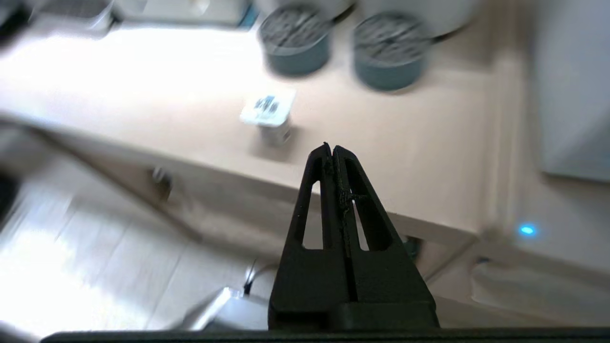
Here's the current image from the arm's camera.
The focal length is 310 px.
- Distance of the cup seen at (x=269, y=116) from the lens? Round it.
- The camera is 0.41 meters from the cup seen at (x=269, y=116).
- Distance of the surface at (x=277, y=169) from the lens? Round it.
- The camera is 0.44 meters from the surface at (x=277, y=169).
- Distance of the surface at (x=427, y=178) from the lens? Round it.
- The camera is 0.40 meters from the surface at (x=427, y=178).
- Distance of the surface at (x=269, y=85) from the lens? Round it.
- The camera is 0.52 meters from the surface at (x=269, y=85).
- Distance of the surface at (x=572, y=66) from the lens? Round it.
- The camera is 0.35 meters from the surface at (x=572, y=66).
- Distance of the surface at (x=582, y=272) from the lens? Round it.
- The camera is 0.35 meters from the surface at (x=582, y=272).
